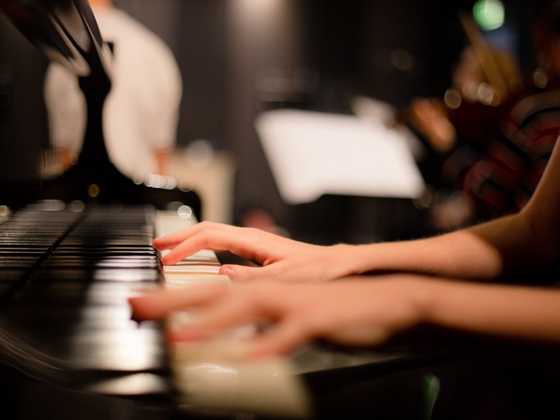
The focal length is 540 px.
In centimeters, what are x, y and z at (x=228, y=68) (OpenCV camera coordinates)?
(-56, -157, 597)

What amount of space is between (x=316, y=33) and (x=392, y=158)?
126 inches

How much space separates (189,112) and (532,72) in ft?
13.6

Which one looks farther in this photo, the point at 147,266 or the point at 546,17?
the point at 546,17

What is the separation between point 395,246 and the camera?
2.73 feet

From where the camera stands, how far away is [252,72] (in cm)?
589

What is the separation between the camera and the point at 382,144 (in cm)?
329

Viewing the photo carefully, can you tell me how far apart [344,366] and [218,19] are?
5.77 meters

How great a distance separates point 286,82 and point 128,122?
3.51m

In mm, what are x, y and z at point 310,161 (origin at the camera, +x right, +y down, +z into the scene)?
(167, -268, 2978)

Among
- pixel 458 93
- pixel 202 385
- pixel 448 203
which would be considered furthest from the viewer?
pixel 448 203

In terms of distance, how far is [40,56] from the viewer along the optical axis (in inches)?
53.1

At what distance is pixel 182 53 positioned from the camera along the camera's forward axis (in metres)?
5.95

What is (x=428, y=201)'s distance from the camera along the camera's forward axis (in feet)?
10.4

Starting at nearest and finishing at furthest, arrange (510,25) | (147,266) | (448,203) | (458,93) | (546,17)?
(147,266) < (546,17) < (458,93) < (448,203) < (510,25)

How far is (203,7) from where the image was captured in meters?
5.87

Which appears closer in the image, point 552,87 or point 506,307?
point 506,307

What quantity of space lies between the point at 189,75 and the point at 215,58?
344 millimetres

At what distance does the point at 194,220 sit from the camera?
4.18 feet

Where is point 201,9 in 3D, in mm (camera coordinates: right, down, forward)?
(-847, -2180, 5867)

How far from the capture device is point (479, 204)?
2.52 m

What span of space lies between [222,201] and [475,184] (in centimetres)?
290

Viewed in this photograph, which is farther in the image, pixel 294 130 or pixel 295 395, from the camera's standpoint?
pixel 294 130
